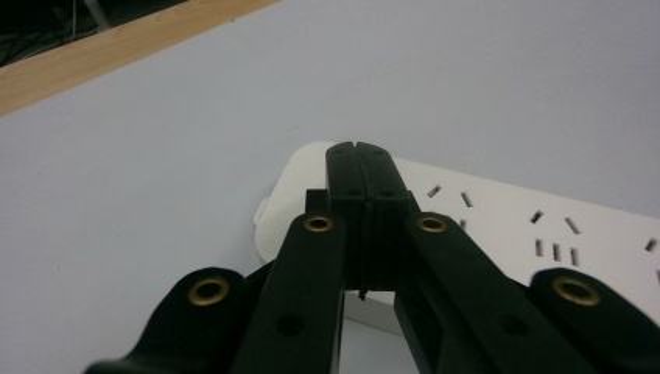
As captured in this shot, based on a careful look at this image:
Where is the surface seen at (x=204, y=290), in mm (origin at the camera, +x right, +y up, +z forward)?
(-23, -19, 62)

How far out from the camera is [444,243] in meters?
0.069

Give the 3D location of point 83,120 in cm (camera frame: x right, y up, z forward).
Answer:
(-16.0, 4.3, 21.7)

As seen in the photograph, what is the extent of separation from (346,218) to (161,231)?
125mm

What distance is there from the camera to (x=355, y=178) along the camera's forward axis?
89 millimetres

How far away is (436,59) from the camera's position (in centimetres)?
25.2

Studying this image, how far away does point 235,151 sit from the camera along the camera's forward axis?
0.200 metres

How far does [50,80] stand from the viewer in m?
0.264

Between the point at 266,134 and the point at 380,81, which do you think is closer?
the point at 266,134

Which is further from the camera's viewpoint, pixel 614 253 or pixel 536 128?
pixel 536 128

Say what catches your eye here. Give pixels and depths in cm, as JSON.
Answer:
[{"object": "strip", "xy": [506, 226], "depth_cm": 13.6}]

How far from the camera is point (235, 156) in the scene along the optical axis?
198mm

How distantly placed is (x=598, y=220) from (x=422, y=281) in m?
0.115

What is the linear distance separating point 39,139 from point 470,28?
321 mm

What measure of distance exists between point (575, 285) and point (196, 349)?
6.5 cm

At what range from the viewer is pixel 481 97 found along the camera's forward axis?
0.228 meters

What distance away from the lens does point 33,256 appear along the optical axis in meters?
0.163
